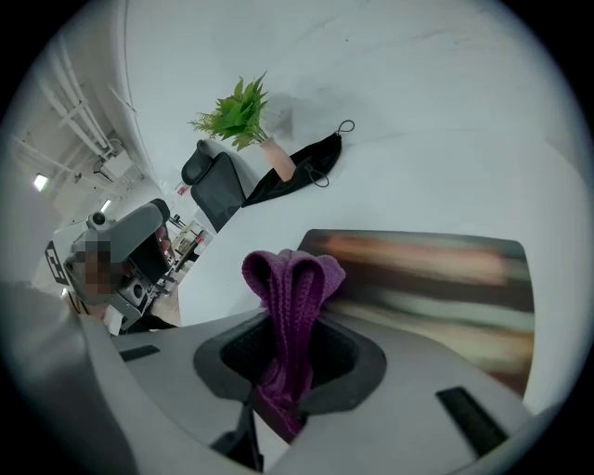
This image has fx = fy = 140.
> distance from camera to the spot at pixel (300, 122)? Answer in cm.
36.3 cm
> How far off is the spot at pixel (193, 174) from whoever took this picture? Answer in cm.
75.7 cm
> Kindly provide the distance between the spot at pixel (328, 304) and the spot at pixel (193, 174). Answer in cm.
105.9 cm
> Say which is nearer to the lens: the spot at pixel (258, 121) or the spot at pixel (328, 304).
The spot at pixel (328, 304)
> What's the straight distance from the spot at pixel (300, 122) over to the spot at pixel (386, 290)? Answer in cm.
48.1 cm
